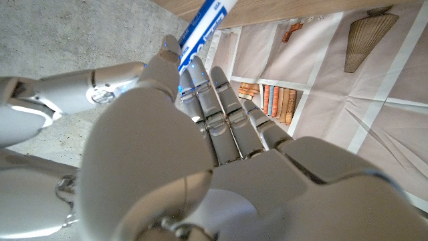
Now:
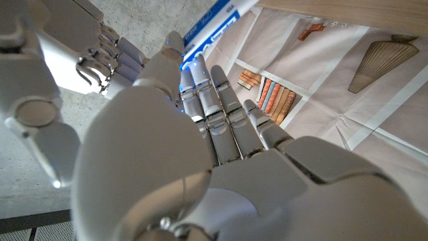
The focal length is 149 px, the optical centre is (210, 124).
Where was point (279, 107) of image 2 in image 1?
[284, 107]
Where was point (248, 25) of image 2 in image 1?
[233, 44]
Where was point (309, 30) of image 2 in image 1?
[289, 31]
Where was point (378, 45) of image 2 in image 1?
[357, 24]
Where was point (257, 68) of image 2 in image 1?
[253, 78]
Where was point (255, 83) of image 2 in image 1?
[254, 92]
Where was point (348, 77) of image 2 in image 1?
[340, 60]
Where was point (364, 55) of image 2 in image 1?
[348, 36]
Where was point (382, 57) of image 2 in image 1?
[366, 33]
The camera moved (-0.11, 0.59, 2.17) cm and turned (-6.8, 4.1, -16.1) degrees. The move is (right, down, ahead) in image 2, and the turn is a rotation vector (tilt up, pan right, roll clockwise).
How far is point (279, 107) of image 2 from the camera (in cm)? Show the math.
Match in image 1: (284, 107)
Lens distortion: small
With the camera's turn undone = (284, 107) rotated by (6.8, -4.1, 16.1) degrees = (276, 109)
Disparity in x = 276 - 279 = -3 px, too small to triangulate
Depth by eye ≈ 49.1 cm
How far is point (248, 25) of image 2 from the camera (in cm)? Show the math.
Match in image 1: (233, 44)
Lens distortion: small, but non-square pixels can throw off triangulation
Depth by eye ≈ 64.9 cm
